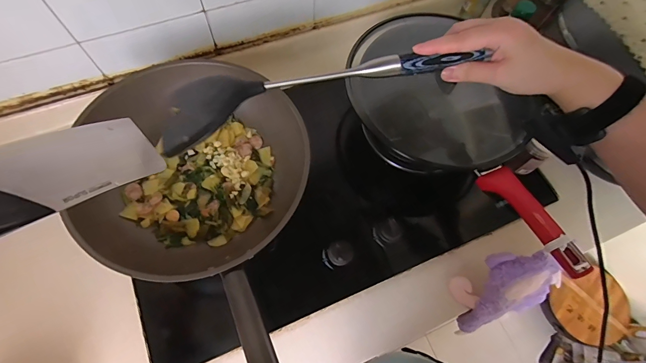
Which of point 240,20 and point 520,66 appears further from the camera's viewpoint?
point 240,20

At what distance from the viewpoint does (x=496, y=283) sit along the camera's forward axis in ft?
1.706

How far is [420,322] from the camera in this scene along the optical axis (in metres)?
0.552

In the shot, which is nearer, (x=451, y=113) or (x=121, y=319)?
(x=121, y=319)

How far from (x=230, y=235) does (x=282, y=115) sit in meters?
0.199

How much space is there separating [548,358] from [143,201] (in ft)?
4.429

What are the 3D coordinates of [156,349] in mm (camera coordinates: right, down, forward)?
(-381, 386, 782)

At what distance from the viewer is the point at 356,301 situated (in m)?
0.557

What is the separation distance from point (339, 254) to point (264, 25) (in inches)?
17.84

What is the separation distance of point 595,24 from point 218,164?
60.9 centimetres

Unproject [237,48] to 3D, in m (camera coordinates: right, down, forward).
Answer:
(-0.168, -0.262, 0.672)

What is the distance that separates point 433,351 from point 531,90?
1234 mm

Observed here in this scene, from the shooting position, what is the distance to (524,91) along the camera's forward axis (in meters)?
0.352

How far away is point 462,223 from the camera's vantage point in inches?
28.42

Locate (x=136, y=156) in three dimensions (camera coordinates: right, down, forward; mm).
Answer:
(-223, -30, 407)

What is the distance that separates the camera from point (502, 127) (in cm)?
63.8

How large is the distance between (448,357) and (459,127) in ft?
3.414

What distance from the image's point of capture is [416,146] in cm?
60.0

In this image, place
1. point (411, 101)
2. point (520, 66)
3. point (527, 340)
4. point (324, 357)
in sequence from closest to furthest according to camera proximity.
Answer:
point (520, 66) → point (324, 357) → point (411, 101) → point (527, 340)

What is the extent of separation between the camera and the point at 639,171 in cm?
33.4

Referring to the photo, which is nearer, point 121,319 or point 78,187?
point 78,187

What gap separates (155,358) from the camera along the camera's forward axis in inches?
30.44

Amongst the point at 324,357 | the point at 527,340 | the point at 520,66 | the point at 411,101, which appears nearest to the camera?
the point at 520,66
